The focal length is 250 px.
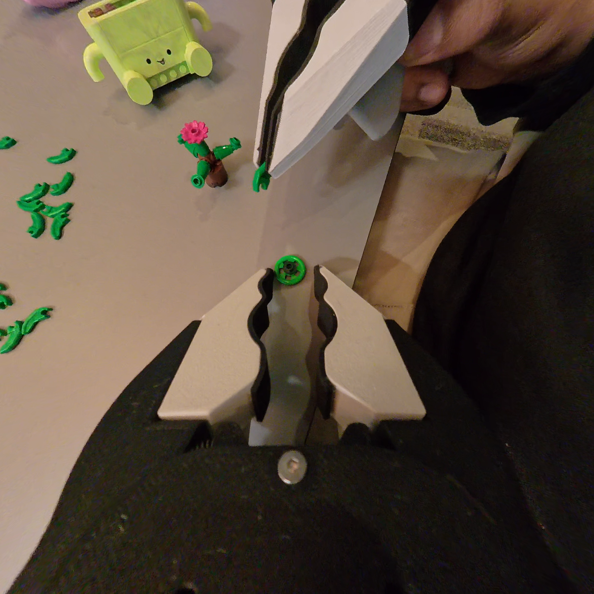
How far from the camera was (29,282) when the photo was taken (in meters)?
0.157

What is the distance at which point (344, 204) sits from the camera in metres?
0.165

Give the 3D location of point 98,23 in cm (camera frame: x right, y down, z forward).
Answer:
(-12.0, -16.5, 15.0)

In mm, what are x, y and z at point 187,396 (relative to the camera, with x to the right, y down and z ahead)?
(-30, 27, 68)

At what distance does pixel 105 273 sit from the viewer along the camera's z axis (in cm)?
15.7

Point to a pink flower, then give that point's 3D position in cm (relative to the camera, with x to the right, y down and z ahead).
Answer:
(195, 132), at (-5.7, -9.3, 14.0)

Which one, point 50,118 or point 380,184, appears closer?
point 380,184

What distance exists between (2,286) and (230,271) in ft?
0.468

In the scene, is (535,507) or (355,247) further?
(355,247)

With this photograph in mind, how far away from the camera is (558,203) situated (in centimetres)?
11.2

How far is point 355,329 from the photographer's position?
0.091 meters

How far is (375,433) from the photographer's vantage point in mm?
64

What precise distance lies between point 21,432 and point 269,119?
202mm

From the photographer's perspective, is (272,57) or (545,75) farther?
(545,75)

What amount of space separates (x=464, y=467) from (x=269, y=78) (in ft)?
0.450

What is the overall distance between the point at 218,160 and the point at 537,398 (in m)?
0.201

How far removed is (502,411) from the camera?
106mm

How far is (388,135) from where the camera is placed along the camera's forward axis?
0.178m
